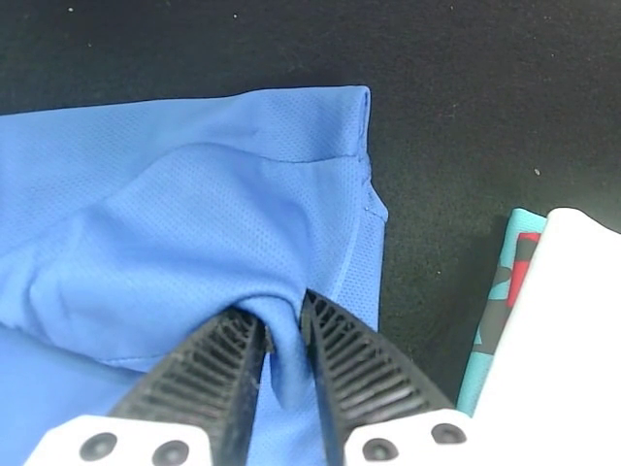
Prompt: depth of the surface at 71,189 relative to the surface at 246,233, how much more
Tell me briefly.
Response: Just about 21 mm.

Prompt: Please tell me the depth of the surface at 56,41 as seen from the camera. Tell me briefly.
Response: Close to 183 mm.

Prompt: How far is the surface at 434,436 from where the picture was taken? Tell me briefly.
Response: The camera is 78 mm from the surface at 434,436.

